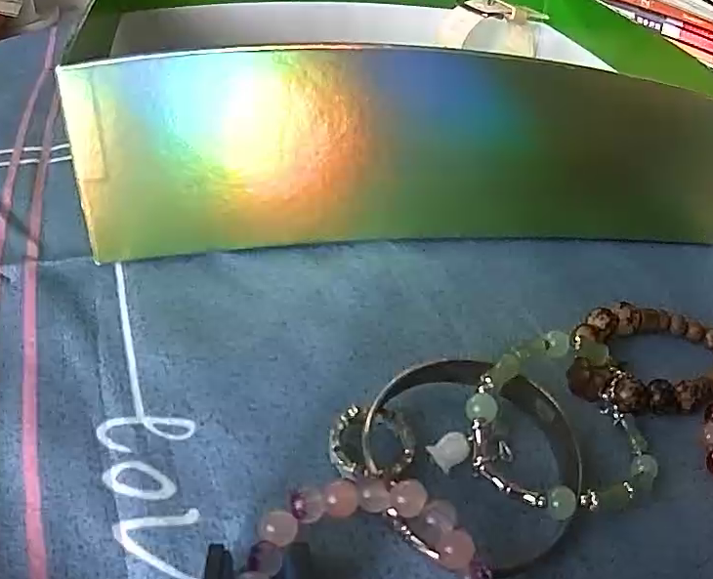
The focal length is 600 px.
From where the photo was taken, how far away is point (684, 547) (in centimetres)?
13.7

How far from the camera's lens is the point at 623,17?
298 mm

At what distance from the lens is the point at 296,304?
0.616 feet

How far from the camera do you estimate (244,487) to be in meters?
0.137

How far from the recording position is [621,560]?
0.132 metres

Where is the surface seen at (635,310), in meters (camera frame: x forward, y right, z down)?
(0.194, 0.097, 0.003)

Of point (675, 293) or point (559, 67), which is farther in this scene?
point (675, 293)

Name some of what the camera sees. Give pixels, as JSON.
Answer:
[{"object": "pink bead bracelet", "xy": [447, 531]}]

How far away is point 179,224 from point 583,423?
0.139m

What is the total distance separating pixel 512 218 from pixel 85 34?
6.52 inches

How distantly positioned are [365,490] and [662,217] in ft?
0.603

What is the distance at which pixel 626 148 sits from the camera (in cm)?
20.7

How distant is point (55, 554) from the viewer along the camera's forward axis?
0.115m

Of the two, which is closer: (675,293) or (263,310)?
(263,310)

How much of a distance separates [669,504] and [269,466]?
11.4 centimetres

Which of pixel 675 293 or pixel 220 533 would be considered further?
pixel 675 293

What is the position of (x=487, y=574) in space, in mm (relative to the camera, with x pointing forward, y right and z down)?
(126, 33, 64)

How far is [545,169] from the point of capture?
0.680ft
